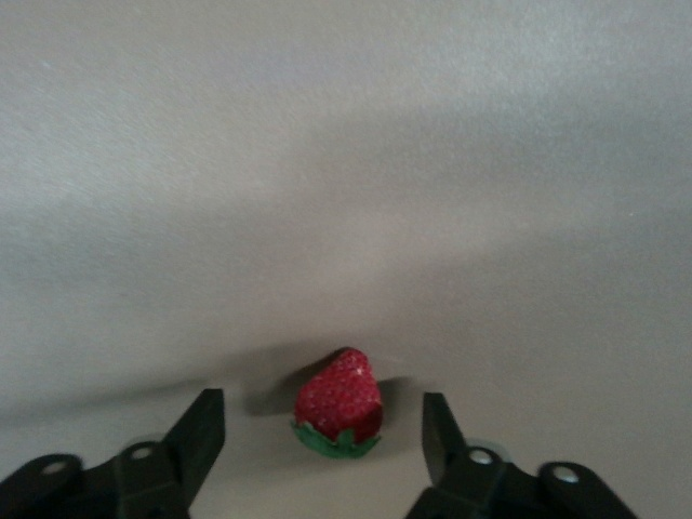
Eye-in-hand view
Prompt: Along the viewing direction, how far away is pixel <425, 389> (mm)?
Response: 165 mm

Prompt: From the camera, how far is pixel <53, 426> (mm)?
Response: 161 mm

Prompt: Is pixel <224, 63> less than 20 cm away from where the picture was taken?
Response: yes

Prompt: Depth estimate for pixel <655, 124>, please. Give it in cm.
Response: 14.4 cm

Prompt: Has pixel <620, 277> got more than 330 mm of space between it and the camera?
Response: no

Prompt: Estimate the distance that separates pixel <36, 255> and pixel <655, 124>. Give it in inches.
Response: 8.7 in

